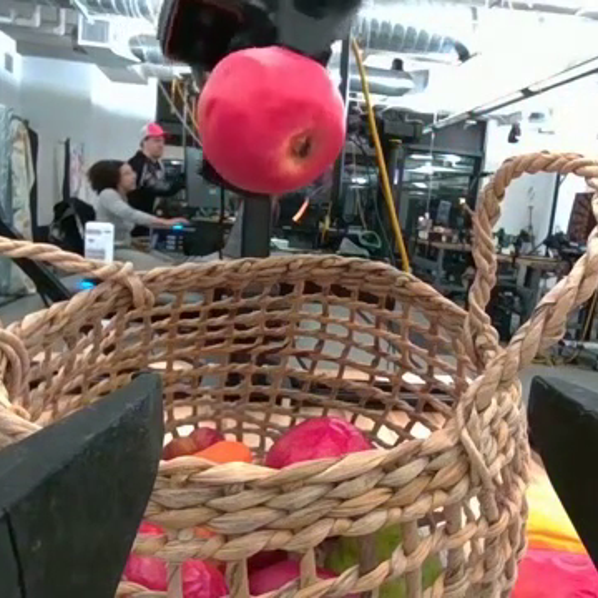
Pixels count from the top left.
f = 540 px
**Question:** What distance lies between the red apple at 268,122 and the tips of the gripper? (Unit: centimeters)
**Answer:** 17.1

